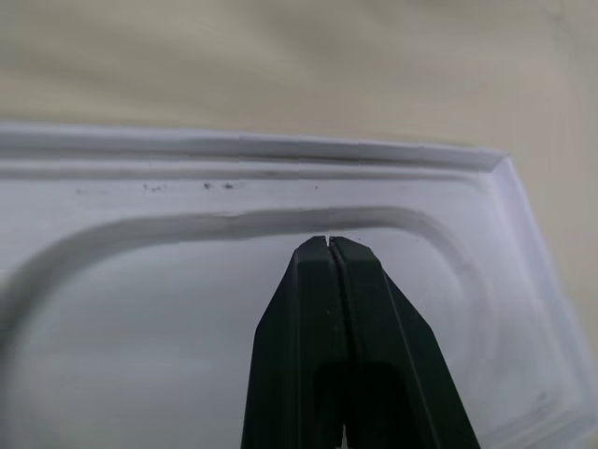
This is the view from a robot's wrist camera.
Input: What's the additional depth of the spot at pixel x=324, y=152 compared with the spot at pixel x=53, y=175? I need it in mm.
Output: 30mm.
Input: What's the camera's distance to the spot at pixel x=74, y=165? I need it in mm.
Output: 86mm.
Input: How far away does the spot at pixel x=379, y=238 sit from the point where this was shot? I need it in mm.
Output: 116mm.
